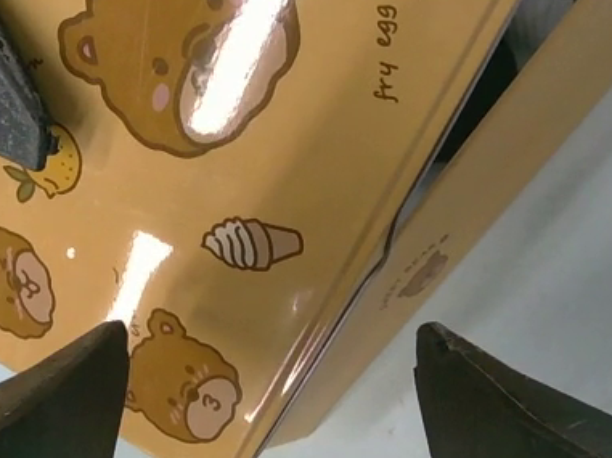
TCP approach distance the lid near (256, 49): 0.03 metres
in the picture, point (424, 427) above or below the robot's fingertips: below
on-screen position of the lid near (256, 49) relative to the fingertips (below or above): above
